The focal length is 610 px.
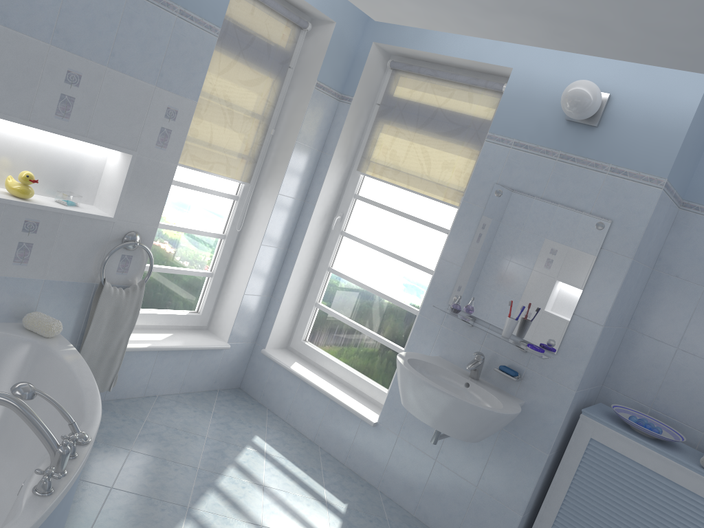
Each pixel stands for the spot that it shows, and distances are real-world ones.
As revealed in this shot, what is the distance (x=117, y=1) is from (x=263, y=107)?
115 centimetres

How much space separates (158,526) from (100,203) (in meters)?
1.54

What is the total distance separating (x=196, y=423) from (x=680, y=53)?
2.91 meters

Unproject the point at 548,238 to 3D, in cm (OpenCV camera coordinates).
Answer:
(96, -12, 299)

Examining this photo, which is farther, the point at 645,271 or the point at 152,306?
the point at 152,306

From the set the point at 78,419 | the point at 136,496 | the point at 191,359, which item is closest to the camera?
the point at 78,419

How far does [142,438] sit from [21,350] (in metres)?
0.75

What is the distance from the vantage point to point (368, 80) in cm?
384

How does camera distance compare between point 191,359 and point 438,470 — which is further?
point 191,359

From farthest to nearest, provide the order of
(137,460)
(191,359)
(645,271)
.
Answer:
(191,359)
(645,271)
(137,460)

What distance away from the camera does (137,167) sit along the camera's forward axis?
9.67 ft

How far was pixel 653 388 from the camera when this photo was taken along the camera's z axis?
3116mm

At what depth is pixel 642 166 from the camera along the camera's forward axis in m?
2.78

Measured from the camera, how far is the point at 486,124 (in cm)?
344

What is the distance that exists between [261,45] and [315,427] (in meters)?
2.27

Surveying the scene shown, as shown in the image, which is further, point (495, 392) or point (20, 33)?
point (495, 392)

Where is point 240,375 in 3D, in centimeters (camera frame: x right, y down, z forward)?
(-74, 74, 407)

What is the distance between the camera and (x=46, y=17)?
241 cm

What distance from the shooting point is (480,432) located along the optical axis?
2716 mm

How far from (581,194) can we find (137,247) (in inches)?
87.0

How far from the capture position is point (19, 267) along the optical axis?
2690 mm

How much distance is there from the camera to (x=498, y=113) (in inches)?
126

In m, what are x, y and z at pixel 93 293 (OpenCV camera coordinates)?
(-1.28, 0.14, 3.01)
